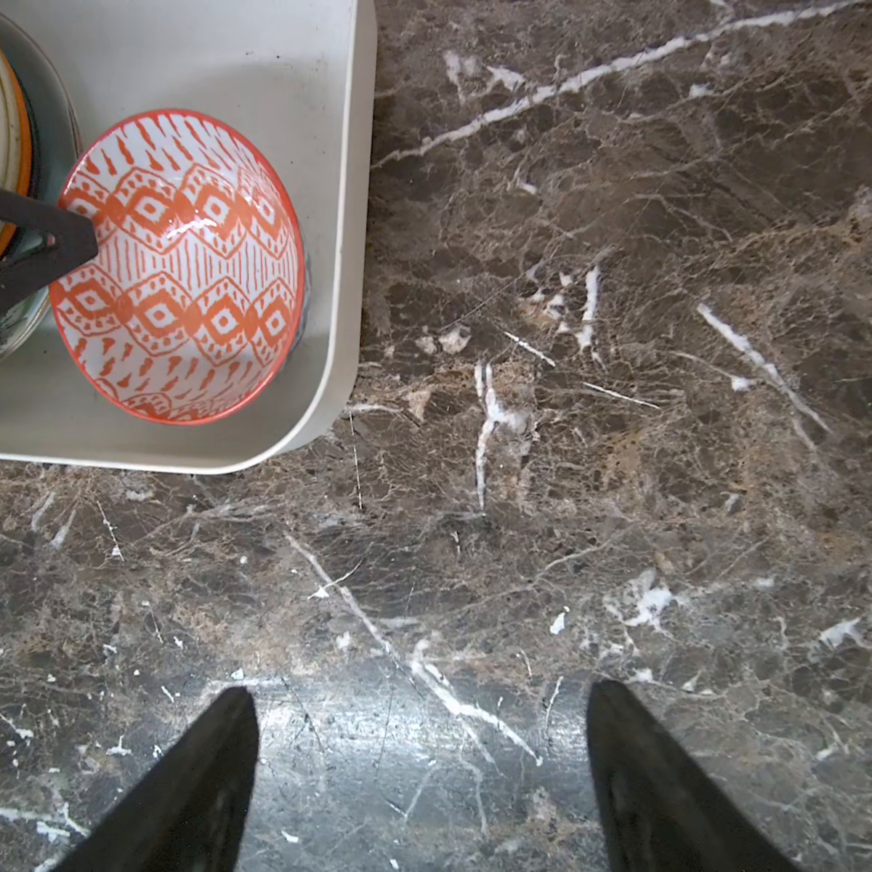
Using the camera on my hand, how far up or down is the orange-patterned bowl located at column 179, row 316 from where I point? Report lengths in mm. 28 up
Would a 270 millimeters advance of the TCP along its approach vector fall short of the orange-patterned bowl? No
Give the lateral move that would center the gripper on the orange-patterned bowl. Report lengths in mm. 115 left
